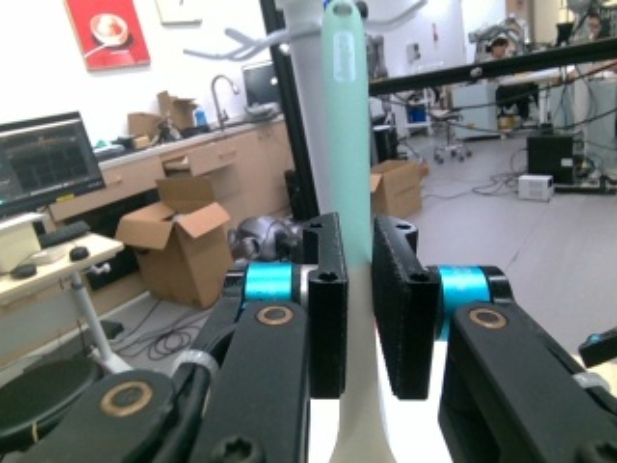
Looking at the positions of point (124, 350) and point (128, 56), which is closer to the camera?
point (124, 350)

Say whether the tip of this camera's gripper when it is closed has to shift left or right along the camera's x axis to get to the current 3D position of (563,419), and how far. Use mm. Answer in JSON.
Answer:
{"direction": "right", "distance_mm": 19}

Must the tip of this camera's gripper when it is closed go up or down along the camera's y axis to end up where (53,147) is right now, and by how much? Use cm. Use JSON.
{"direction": "up", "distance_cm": 32.7}

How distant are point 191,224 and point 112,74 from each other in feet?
4.789

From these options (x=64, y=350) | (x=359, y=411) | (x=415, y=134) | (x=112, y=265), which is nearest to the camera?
(x=359, y=411)

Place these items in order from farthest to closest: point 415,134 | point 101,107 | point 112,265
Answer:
point 415,134, point 101,107, point 112,265

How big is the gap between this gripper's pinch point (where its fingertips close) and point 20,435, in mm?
1142

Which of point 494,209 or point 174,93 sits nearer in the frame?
point 494,209

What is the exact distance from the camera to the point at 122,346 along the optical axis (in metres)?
2.051

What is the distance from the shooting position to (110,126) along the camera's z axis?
2852 millimetres

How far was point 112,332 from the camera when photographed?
7.005 feet

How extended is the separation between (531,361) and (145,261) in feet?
8.342

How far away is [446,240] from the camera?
253.9 centimetres

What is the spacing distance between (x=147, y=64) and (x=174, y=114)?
403 millimetres

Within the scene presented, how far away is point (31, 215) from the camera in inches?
59.07

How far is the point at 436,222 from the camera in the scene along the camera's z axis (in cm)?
284.0

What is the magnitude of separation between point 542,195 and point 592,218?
444 mm

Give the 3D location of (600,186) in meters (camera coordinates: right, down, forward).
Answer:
(1.947, -0.302, 2.731)

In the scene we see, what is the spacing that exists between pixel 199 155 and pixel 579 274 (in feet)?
7.118

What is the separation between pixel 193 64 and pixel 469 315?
11.726ft

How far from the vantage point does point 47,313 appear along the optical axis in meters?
1.687

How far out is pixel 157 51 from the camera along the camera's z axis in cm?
304.3

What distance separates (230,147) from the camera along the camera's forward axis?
2.815 m

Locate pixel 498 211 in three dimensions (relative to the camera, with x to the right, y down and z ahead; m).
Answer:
(1.292, -0.138, 2.816)

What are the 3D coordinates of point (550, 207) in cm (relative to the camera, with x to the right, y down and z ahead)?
(157.9, -15.7, 268.7)

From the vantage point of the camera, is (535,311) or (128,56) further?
(128,56)

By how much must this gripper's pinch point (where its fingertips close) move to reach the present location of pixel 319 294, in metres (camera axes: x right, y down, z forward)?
(-0.010, 0.004, -0.033)
